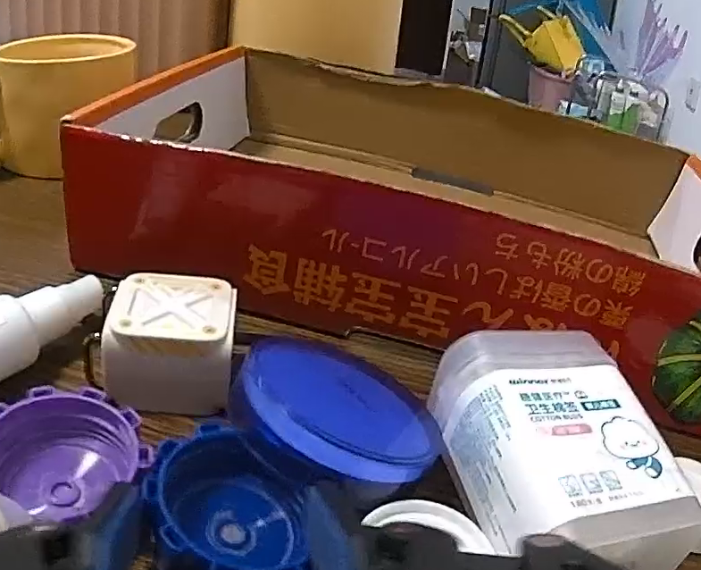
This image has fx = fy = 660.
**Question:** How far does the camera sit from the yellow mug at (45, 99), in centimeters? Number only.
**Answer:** 35.4

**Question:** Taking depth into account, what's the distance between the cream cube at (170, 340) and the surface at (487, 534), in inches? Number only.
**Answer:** 4.5

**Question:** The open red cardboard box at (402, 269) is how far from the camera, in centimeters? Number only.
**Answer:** 25.3

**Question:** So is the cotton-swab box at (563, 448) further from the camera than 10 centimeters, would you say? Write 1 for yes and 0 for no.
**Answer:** 1

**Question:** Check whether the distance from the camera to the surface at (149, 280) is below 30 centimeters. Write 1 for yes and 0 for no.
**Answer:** 1

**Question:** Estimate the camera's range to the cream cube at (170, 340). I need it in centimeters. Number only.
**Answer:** 20.5

